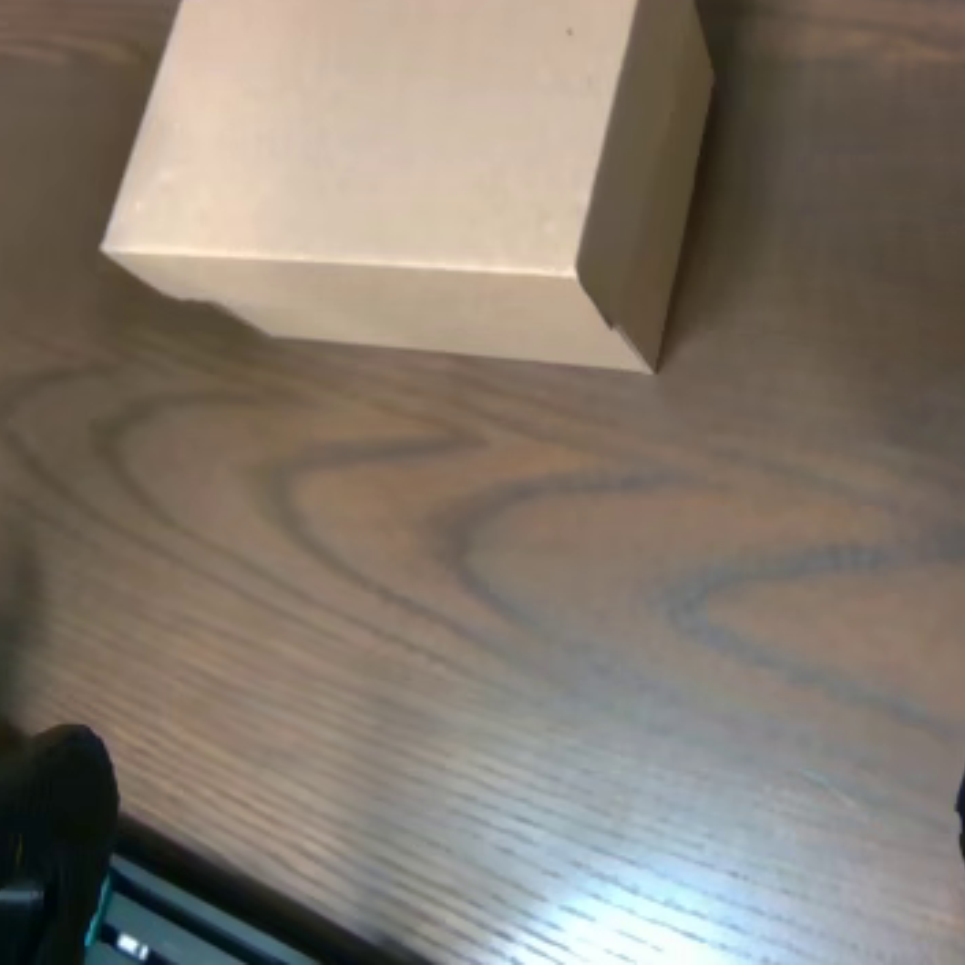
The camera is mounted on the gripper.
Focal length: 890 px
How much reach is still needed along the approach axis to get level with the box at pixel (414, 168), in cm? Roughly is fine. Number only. 23
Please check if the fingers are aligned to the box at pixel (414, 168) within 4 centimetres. no
